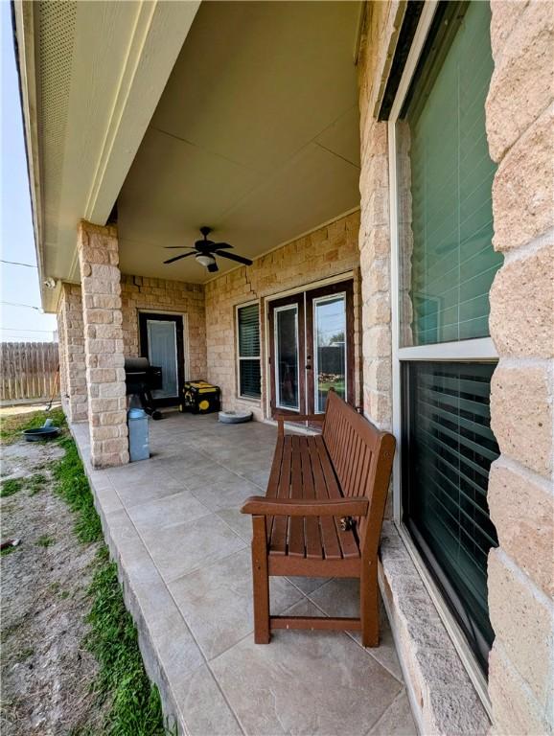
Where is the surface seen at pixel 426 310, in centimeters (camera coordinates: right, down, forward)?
(57, -22, 115)

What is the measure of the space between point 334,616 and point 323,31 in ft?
9.29

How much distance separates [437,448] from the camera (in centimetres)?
108

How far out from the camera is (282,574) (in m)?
1.14

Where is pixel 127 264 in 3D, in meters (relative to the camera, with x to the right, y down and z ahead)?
(-2.74, -1.89, 5.47)

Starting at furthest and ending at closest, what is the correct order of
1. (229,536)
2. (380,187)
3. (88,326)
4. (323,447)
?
(88,326), (323,447), (229,536), (380,187)

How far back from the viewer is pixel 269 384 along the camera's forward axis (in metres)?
5.05

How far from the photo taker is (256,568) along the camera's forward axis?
1144 mm

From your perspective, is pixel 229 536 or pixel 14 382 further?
pixel 14 382

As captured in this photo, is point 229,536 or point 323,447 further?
point 323,447

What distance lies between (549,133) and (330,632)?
1627 millimetres

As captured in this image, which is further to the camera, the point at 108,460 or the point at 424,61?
the point at 108,460

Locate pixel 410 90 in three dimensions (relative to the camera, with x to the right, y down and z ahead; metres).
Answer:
(0.52, -1.07, 1.15)

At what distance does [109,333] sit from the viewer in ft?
10.0

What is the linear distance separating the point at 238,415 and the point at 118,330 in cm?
265

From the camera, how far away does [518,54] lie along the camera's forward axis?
44 cm

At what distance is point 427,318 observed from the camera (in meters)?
1.14

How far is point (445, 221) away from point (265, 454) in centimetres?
293

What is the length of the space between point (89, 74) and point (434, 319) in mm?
2052

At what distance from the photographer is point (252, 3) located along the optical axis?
4.66 feet

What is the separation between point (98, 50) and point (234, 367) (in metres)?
4.77

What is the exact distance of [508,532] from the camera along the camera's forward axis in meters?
0.50

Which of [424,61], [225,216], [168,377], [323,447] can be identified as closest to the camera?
[424,61]
